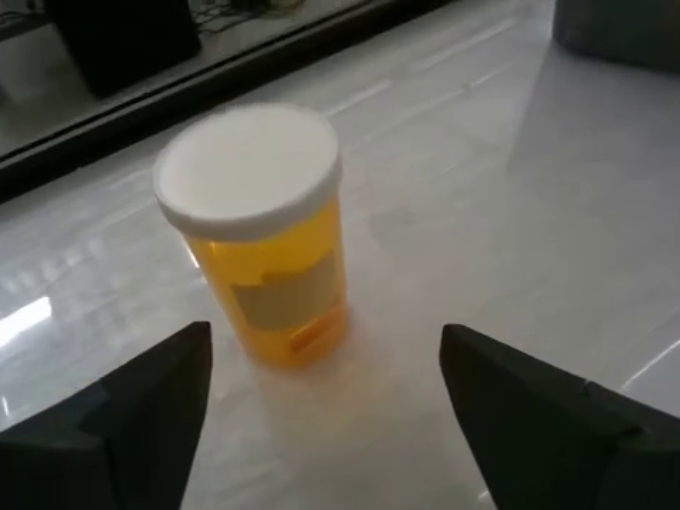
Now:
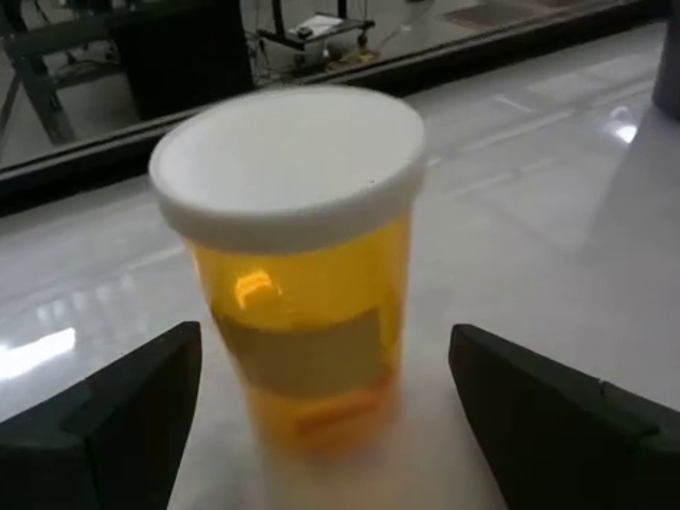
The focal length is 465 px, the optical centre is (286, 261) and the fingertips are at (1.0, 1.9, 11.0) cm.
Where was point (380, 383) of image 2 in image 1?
[335, 303]
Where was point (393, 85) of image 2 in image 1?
[342, 37]
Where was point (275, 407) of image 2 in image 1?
[269, 338]
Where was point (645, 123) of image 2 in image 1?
[548, 58]
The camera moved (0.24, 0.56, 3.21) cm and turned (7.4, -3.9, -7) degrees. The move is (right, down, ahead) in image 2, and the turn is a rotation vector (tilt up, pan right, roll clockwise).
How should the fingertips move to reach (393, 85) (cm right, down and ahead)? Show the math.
Same point in image 1: (342, 37)
Lens distortion: small
Corrected for the turn = (342, 37) rotated by (-7.4, 3.9, 7) degrees = (393, 115)
Parallax in y = 115 − 85 = 30 px
Pixels from centre = 115 − 261 = -146 px
Depth = (focal length × move down − pixels from centre × move ahead) / parallax = (465 × 0.56 − (-146) × 3.21) / 30 = (260.4 − (-468.66)) / 30 = 729.06 / 30 = 24.3 cm
Right of the camera = (x − centre x) × depth / focal length = (393 − 286) × 24.3 / 465 = 5.6 cm
Down from the camera = (y − centre y) × depth / focal length = (85 − 261) × 24.3 / 465 = -9.2 cm
Offset = (right, down, depth) − fingertips = (5.6, -9.2, 24.3) − (1.0, 1.9, 11.0) = (4.6, -11.1, 13.3) cm
Between the fingers? no
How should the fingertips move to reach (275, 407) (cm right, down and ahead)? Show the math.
Same point in image 1: (269, 338)
Lens distortion: small
Corrected for the turn = (269, 338) rotated by (-7.4, 3.9, 7) degrees = (287, 400)
Parallax in x = 287 − 275 = 12 px
Pixels from centre = 287 − 286 = 1 px
Depth = (focal length × move right − pixels from centre × move ahead) / parallax = (465 × 0.24 − 1 × 3.21) / 12 = (111.6 − 3.21) / 12 = 108.39 / 12 = 9.0 cm
Right of the camera = (x − centre x) × depth / focal length = (275 − 286) × 9.0 / 465 = -0.2 cm
Down from the camera = (y − centre y) × depth / focal length = (407 − 261) × 9.0 / 465 = 2.8 cm
Offset = (right, down, depth) − fingertips = (-0.2, 2.8, 9.0) − (1.0, 1.9, 11.0) = (-1.2, 0.9, -2.0) cm
Between the fingers? yes
